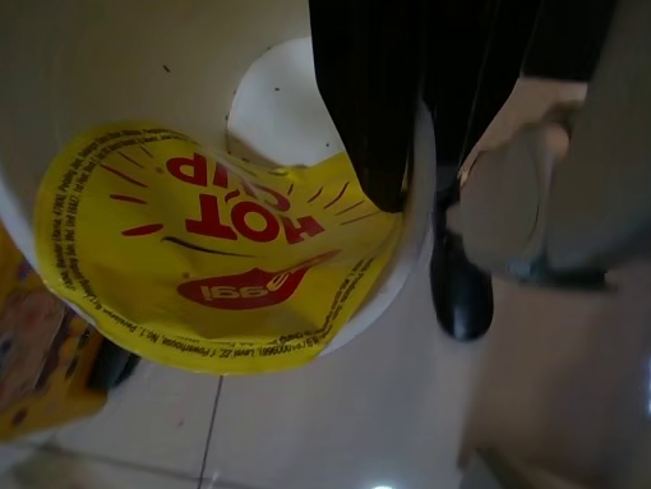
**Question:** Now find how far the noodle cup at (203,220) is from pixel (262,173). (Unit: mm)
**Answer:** 44 mm or so.

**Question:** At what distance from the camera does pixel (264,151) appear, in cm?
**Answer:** Approximately 17 cm.

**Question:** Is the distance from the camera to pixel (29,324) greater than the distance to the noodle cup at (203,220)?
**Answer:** Yes

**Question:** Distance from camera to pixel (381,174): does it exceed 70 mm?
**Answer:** Yes

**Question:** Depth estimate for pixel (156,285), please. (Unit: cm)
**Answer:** Looks like 9 cm.

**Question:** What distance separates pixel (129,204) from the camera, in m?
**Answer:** Pixel (129,204) sits about 0.11 m away.

